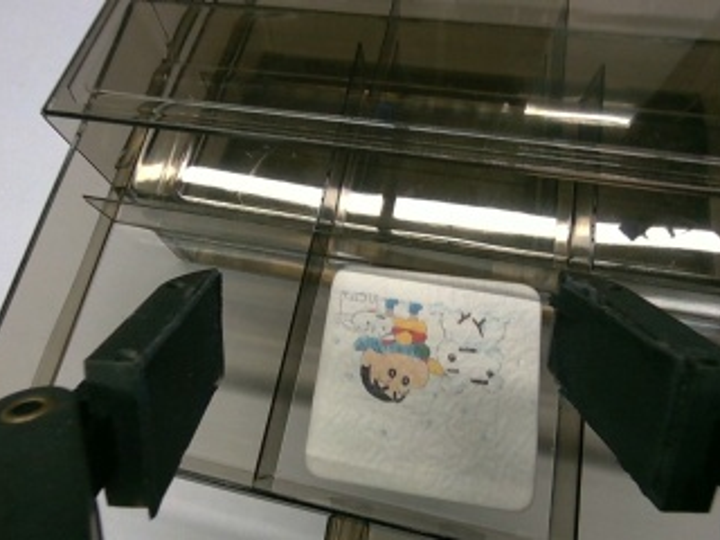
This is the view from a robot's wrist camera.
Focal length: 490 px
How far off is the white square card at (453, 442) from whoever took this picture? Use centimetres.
12.3
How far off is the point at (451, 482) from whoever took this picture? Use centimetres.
11.0
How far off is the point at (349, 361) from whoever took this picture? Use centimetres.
13.1
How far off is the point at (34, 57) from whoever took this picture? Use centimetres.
29.1
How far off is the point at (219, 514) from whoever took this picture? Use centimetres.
18.6
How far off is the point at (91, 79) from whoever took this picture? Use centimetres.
14.0
